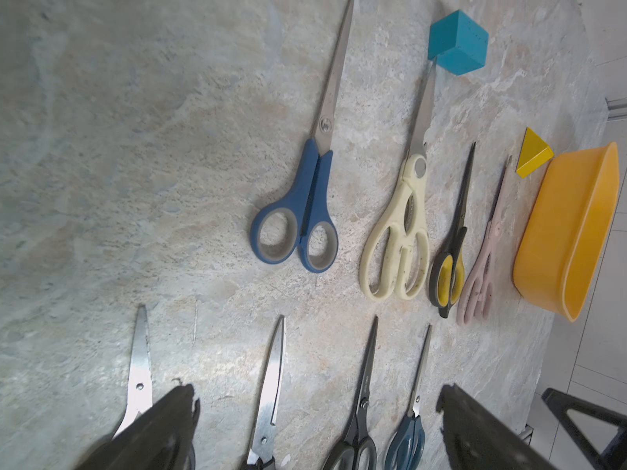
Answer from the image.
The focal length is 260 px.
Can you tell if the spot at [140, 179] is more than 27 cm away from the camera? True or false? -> false
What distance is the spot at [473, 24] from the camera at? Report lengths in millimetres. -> about 216 mm
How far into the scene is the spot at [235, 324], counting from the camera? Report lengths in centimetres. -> about 16.2 cm
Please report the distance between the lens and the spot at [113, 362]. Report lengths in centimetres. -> about 12.9 cm
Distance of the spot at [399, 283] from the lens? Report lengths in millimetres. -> about 233 mm
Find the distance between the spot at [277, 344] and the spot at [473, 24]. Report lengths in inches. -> about 10.9 in
